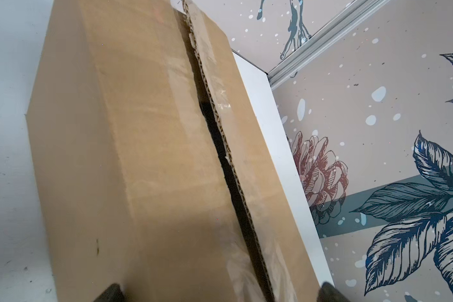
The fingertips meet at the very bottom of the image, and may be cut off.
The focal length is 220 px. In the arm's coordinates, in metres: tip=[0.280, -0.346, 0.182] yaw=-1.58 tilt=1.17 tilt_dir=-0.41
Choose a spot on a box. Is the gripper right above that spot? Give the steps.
Box: pixel (146, 225)
Going straight down, the gripper lands at: (211, 293)
Offset right in the picture ~ -0.035 m
Offset up in the picture ~ 0.022 m
Picture right, in the arm's axes = (cos(yaw), sin(yaw)) = (cos(-1.58), sin(-1.58)) = (-0.009, -1.000)
Picture up, in the arm's axes = (-sin(yaw), cos(yaw)) = (1.000, -0.009)
Move = offset right * picture right + offset up * picture up = -0.035 * (-0.009, -1.000) + 0.022 * (1.000, -0.009) = (0.022, 0.035) m
New position = tip + move = (0.280, -0.346) + (0.022, 0.035) = (0.302, -0.311) m
Length of the move = sqrt(0.022**2 + 0.035**2) = 0.041 m
Lined up (within 0.02 m)? 0.041 >= 0.02, so no
